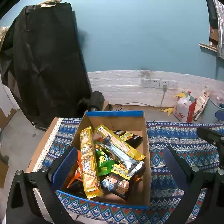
* **farther object (the silver wrapper near [121, 157] | the patterned blue cloth near [180, 138]):** patterned blue cloth
* **nearest pick (the long yellow packet near [88, 162], the black packet near [128, 137]):** long yellow packet
* **depth reading for the cardboard box near [146, 138] (millimeters):** 279
